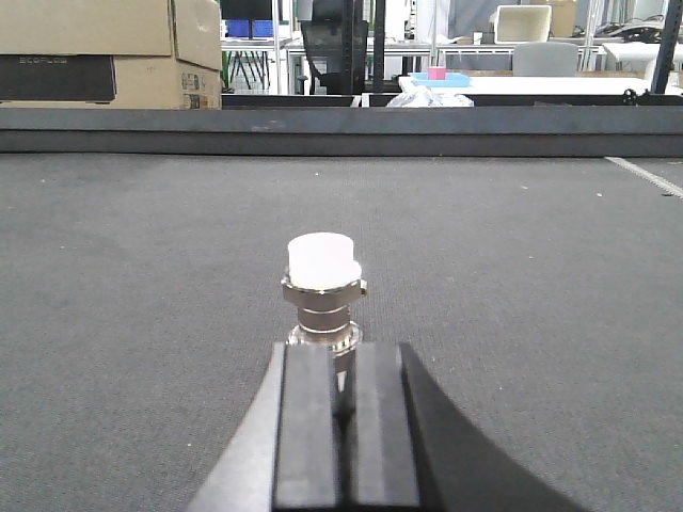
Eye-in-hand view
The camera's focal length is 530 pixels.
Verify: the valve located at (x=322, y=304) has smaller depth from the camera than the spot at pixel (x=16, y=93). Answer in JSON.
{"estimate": true}
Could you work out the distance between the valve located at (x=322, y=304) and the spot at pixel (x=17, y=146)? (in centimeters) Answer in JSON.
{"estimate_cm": 88.1}
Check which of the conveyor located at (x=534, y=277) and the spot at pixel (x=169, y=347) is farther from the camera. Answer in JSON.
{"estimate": "conveyor located at (x=534, y=277)"}
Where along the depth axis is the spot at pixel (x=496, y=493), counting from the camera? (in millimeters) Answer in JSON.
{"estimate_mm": 67}
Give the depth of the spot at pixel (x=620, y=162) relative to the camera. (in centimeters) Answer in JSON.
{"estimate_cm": 87.2}
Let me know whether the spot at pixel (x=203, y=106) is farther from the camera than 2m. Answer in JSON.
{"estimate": false}
